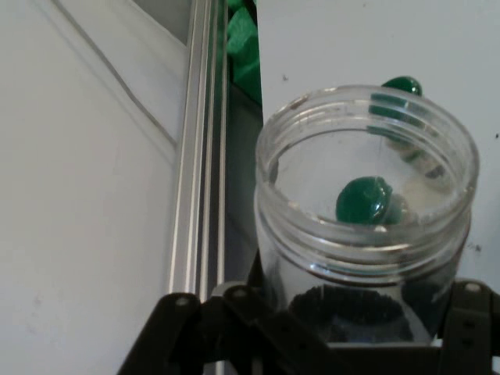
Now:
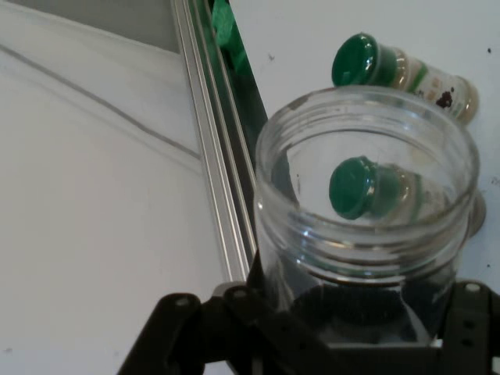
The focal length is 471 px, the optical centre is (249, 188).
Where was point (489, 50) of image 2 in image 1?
[497, 135]
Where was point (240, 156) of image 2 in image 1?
[217, 158]
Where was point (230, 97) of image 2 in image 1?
[224, 102]
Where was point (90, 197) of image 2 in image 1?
[61, 141]
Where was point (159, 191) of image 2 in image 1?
[129, 161]
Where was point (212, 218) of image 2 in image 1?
[171, 206]
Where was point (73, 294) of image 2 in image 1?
[14, 228]
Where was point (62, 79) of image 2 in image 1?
[71, 21]
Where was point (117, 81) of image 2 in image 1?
[121, 45]
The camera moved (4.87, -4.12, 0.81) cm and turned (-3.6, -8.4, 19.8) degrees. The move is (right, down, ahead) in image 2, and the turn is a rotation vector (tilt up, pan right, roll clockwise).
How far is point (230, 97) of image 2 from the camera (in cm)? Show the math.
In image 1: (224, 102)
Lens distortion: small
With the camera's turn undone = (224, 102) rotated by (3.6, 8.4, -19.8) degrees = (259, 74)
Parallax in x = 259 − 230 = 29 px
Pixels from centre = 259 − 249 = 10 px
Depth = (focal length × move right − pixels from centre × move ahead) ÷ parallax = (471 × 4.87 − 10 × 0.81) ÷ 29 = (2293.77 − 8.1) ÷ 29 = 2285.67 ÷ 29 = 78.8 cm
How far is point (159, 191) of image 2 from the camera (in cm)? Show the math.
In image 1: (129, 161)
Lens distortion: small
With the camera's turn undone = (129, 161) rotated by (3.6, 8.4, -19.8) degrees = (192, 163)
Parallax in x = 192 − 159 = 33 px
Pixels from centre = 192 − 249 = -57 px
Depth = (focal length × move right − pixels from centre × move ahead) ÷ parallax = (471 × 4.87 − (-57) × 0.81) ÷ 33 = (2293.77 − (-46.17)) ÷ 33 = 2339.94 ÷ 33 = 70.9 cm
